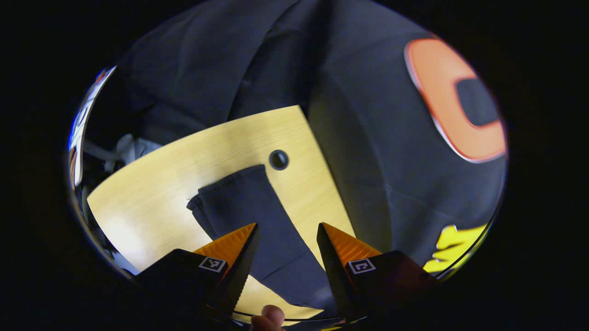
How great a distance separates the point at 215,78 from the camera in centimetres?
39.6

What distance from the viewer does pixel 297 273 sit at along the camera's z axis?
10.95 inches

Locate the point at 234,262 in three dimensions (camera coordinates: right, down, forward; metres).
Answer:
(-0.039, 0.072, 0.074)

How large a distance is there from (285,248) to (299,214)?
0.315ft

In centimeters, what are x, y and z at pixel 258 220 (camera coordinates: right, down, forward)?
(-6.8, 11.5, 26.6)

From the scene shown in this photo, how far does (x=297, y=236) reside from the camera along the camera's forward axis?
30.5 centimetres

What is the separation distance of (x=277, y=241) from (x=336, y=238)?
0.693 ft

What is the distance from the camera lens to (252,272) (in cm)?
22.9

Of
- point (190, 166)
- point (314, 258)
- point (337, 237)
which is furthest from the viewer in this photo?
point (314, 258)

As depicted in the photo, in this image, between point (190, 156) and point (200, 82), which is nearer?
point (190, 156)

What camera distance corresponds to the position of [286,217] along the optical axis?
301mm

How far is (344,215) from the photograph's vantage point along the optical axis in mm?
405

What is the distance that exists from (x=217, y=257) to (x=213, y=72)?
59.5cm

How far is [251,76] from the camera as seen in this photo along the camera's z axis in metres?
0.441

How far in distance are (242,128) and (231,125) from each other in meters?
0.024

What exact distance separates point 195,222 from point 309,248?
0.278m

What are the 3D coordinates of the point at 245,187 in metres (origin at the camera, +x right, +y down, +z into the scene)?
(-0.090, 0.041, 0.264)

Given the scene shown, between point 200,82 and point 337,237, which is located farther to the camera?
point 200,82

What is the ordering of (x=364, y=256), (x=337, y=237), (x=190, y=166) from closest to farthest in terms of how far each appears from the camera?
(x=364, y=256)
(x=337, y=237)
(x=190, y=166)

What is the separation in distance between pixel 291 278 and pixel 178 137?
70.7 cm

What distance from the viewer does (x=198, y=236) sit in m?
0.203

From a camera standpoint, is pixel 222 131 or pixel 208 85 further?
pixel 208 85

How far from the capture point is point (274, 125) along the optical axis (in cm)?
32.0
